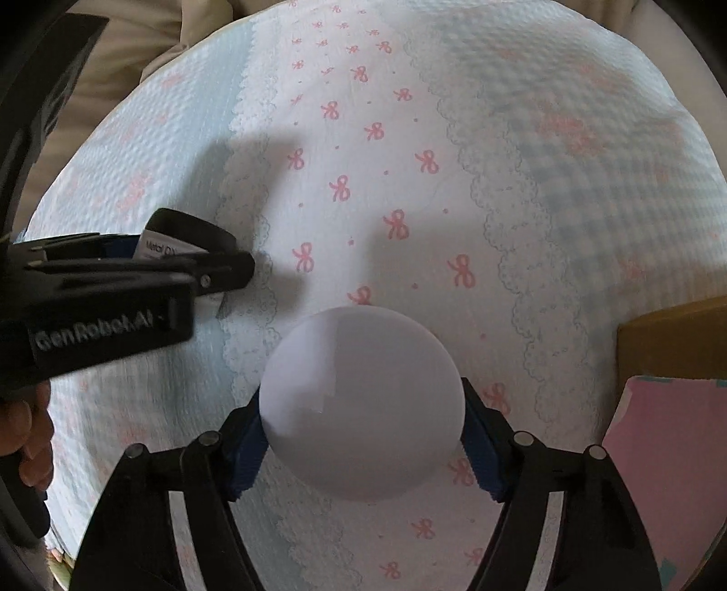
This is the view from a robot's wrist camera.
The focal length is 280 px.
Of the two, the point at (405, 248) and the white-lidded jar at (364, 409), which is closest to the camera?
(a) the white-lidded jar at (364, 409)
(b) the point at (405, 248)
a
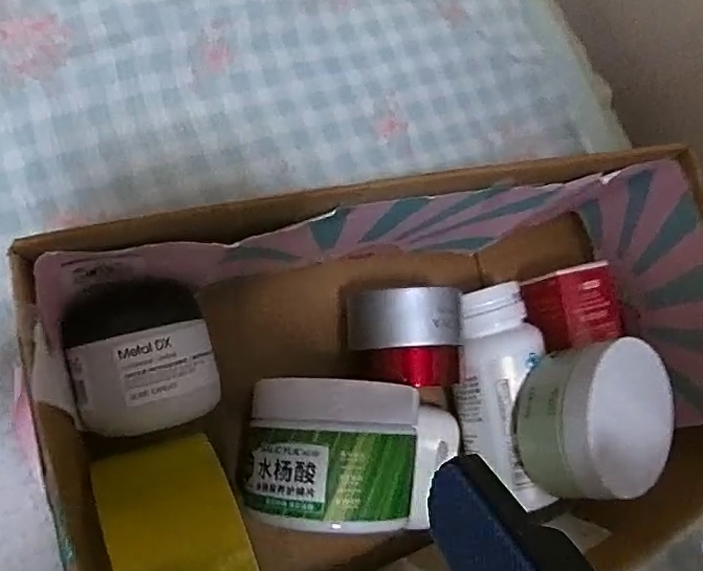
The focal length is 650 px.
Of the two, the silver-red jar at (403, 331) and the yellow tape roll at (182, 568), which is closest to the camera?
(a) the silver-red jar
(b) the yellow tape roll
b
